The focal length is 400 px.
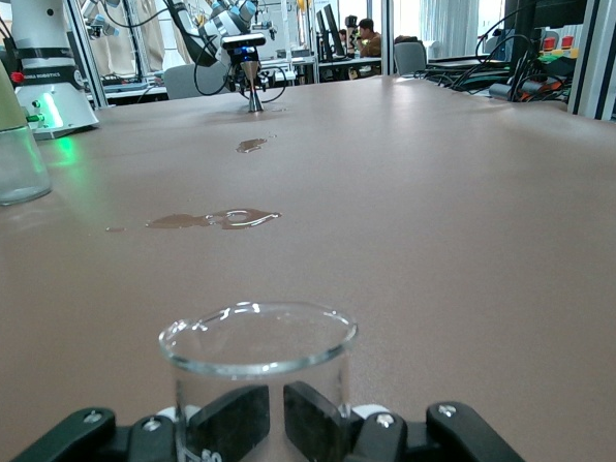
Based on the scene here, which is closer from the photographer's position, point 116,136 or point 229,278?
point 229,278

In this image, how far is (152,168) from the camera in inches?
22.84

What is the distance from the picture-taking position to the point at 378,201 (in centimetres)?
37.9

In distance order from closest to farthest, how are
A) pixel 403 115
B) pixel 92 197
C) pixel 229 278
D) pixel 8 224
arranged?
pixel 229 278 → pixel 8 224 → pixel 92 197 → pixel 403 115

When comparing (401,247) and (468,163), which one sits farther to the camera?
(468,163)

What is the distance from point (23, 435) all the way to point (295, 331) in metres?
0.124

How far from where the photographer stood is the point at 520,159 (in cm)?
45.5

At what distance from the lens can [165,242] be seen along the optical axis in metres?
0.336

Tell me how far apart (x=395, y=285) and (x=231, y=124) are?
725 mm

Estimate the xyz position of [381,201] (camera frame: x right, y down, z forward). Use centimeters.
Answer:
(7.0, -2.8, 37.8)

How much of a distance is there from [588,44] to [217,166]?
1.756 feet

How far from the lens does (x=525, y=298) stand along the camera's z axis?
0.728ft

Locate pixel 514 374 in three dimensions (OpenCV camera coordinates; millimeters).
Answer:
(90, 63, 174)

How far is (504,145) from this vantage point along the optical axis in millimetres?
517

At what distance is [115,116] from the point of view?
4.105 feet

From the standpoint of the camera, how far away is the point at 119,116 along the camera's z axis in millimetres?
1239

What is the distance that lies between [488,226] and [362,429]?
0.779 feet

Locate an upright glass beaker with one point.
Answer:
(256,385)
